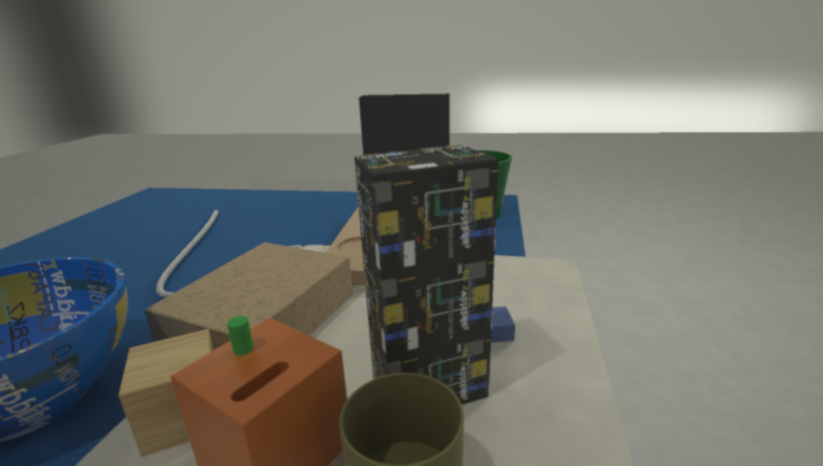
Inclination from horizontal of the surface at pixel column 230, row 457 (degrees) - 90 deg
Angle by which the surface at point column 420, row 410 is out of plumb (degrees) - 0 deg
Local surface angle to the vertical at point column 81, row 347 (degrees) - 12 deg
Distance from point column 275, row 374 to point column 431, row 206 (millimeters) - 119 millimeters
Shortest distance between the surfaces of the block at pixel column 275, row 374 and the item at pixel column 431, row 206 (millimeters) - 25 millimeters
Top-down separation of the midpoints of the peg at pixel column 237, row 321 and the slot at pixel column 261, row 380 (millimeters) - 31 millimeters
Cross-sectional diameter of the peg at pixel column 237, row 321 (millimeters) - 11 millimeters
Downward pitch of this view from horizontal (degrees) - 23 deg
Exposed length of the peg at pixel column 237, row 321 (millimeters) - 18 millimeters
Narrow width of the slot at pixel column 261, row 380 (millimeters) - 9 millimeters
